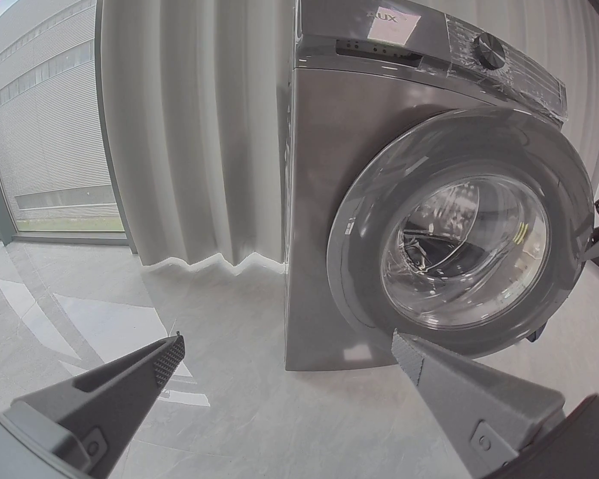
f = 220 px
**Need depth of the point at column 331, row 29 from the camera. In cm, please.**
about 21 cm

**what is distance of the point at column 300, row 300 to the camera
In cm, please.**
about 44 cm

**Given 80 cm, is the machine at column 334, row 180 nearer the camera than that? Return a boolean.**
true

